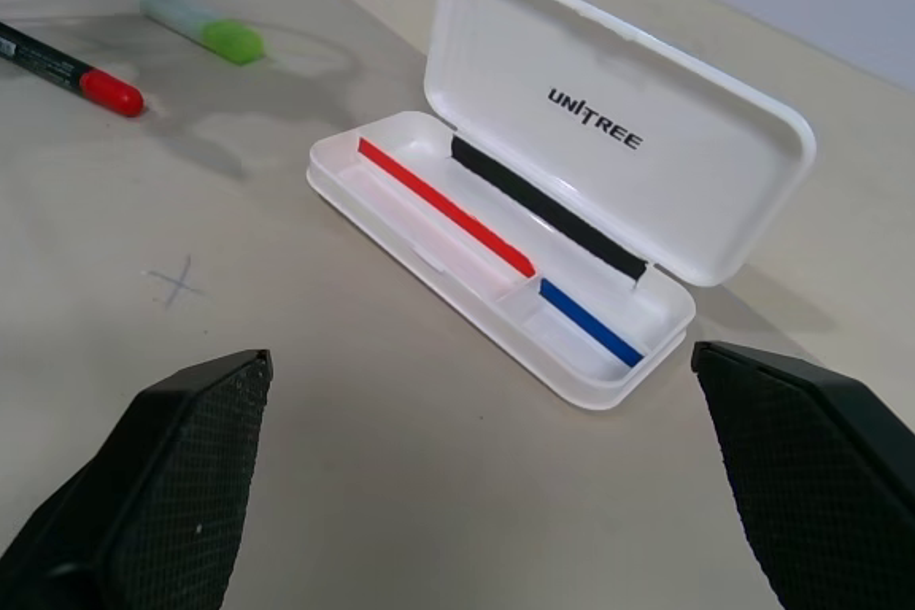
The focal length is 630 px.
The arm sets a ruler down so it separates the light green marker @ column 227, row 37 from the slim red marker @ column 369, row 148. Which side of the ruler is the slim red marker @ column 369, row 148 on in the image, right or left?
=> right
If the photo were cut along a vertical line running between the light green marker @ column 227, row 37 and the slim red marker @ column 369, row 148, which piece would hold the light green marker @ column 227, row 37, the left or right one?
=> left
